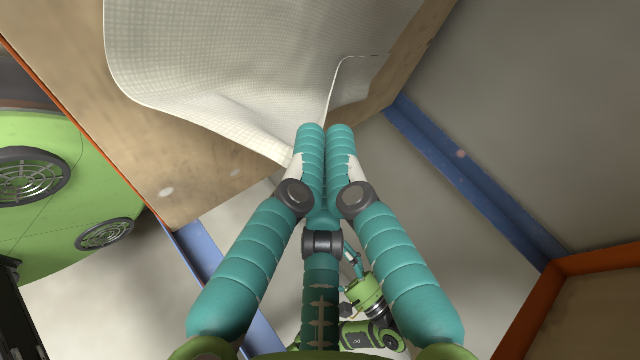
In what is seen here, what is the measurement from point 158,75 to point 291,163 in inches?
4.62

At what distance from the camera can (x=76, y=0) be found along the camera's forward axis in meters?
0.117

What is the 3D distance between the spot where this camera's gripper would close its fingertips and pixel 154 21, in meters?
0.113

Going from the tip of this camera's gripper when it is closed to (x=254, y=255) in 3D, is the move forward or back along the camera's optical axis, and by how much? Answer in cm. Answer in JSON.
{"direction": "back", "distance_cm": 6.0}

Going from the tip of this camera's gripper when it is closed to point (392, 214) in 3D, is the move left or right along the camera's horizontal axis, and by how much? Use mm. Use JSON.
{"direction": "right", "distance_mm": 21}

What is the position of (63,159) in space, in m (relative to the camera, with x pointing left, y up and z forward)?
(0.465, 0.037, 0.497)

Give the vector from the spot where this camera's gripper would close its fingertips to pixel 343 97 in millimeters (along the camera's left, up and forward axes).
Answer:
(-26, 87, 202)

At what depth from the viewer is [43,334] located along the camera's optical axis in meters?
0.956

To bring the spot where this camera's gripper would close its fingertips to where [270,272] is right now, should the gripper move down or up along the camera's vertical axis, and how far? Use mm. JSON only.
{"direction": "down", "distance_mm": 37}

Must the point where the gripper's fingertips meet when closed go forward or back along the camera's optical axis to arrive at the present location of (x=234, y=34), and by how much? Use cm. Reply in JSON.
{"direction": "forward", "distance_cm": 5.1}

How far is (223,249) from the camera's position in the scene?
1210 mm

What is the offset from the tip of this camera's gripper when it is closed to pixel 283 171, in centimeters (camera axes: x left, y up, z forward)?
(16.2, 2.5, 106.9)

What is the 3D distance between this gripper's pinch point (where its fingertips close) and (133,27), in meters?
0.116

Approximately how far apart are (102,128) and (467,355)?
0.213m

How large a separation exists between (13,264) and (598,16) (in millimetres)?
1069

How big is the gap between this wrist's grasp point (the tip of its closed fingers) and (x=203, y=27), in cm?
11.0

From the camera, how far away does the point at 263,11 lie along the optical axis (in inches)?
7.12

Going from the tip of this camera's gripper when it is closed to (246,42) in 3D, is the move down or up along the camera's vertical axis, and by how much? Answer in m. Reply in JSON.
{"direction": "up", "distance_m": 0.084}

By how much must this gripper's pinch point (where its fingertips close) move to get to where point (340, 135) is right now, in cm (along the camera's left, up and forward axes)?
(-0.7, 0.7, -0.8)

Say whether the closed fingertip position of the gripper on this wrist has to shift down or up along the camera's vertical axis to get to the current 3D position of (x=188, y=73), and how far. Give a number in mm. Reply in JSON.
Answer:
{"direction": "up", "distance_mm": 57}
